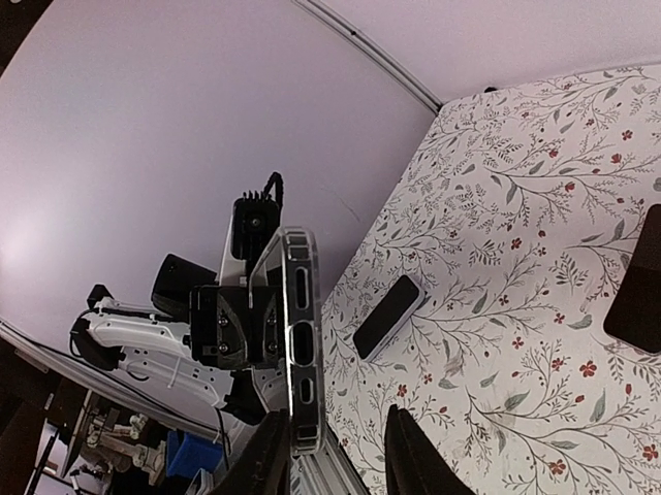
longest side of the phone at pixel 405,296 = 15 centimetres
